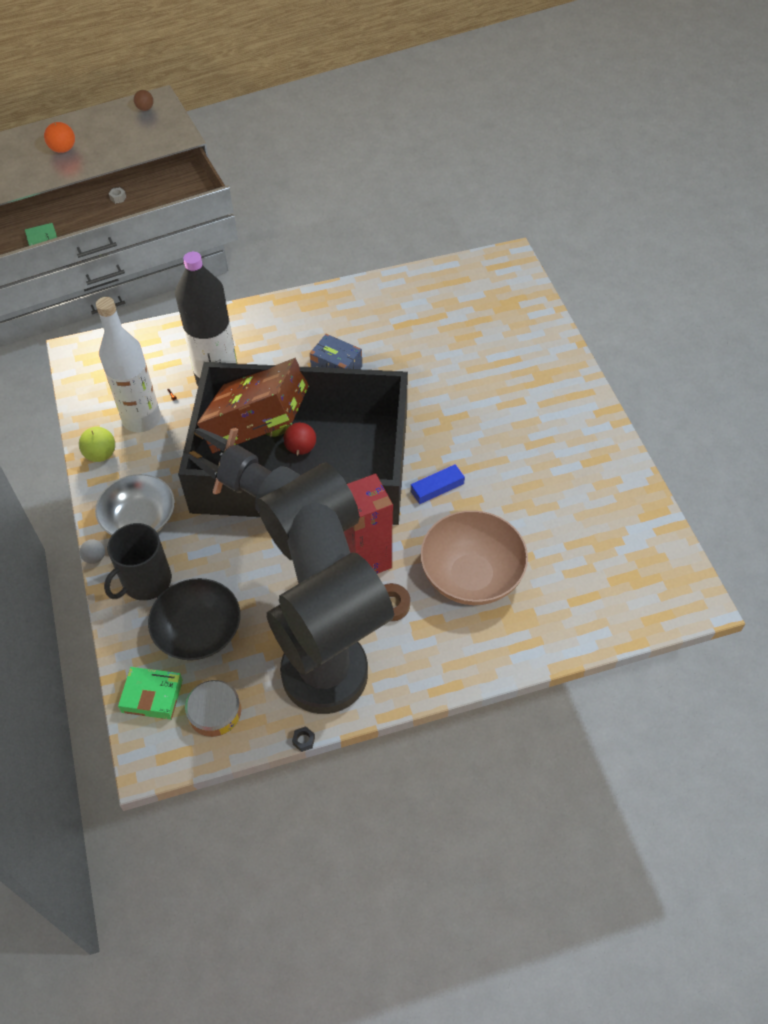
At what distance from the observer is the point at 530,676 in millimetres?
1653

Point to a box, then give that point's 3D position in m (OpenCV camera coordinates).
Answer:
[150,693], at (-0.370, 0.288, 1.610)

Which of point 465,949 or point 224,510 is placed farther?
point 465,949

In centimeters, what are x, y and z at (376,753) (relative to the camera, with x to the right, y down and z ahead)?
(-1.7, 55.7, 233.9)

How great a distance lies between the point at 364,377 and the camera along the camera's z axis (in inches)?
73.70

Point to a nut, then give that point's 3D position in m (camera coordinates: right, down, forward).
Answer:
(303,745), at (-0.125, 0.362, 1.572)

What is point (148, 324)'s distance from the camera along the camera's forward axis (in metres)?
2.105

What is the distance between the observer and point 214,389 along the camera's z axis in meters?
1.930

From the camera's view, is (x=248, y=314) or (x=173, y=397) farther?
(x=248, y=314)

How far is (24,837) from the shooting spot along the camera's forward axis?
1.748m

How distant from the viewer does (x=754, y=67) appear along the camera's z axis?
12.650 feet

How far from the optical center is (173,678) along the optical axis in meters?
1.625

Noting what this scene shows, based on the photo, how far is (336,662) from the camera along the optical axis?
154.4cm

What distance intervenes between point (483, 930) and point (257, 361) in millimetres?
1268

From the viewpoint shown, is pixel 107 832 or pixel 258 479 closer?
pixel 258 479

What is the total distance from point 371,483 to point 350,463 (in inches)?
10.69

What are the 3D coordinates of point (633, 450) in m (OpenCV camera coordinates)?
(0.470, -0.116, 1.913)

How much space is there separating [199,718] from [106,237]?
5.260ft

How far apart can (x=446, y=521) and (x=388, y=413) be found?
29.8 centimetres
